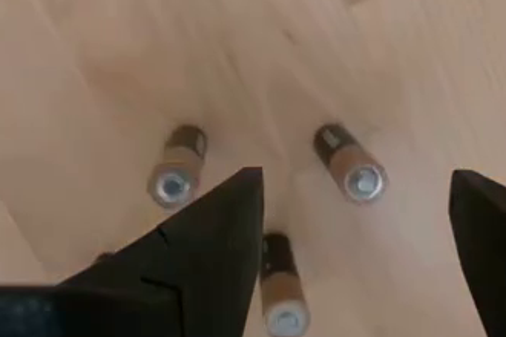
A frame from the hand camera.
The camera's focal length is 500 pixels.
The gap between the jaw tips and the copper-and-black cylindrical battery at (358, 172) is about 3.0 cm.
